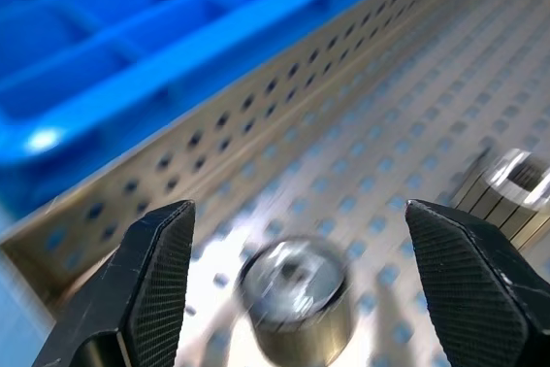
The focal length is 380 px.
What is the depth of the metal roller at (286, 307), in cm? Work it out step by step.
True size ≈ 3.3 cm
Endpoints: (249, 312), (349, 300)
Apparent size = √((349 − 249)² + (312 − 300)²) = 101 px
Distance from the camera = focal length × true size / apparent size = 380 × 3.3 / 101 = 12.4 cm
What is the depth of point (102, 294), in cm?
6.4
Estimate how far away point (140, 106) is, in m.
0.12
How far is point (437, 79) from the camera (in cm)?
22.1
